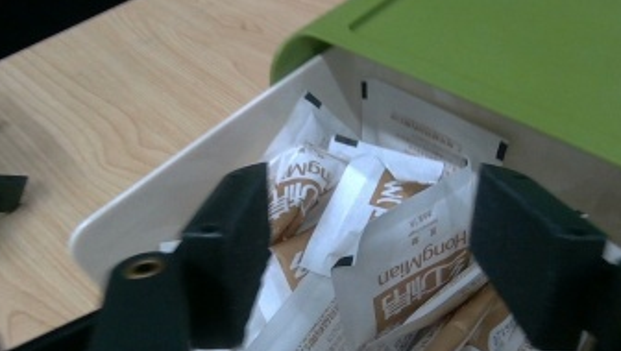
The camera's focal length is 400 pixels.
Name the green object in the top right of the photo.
It looks like a green plastic lid or cover.
Range to the white-and-brown sachets near (403,261) in cm? Format: JSON
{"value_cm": 11.9}
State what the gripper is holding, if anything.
The gripper doesn't appear to be holding anything, though its fingers are open around some of the packets.
How far away does point (407,28) sit from the point where this was shot in cm? Format: JSON
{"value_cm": 14.9}
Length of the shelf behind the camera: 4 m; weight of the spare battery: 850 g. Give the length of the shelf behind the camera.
4 m
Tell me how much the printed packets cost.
The photo doesn't show what the packets cost, so I can't tell.
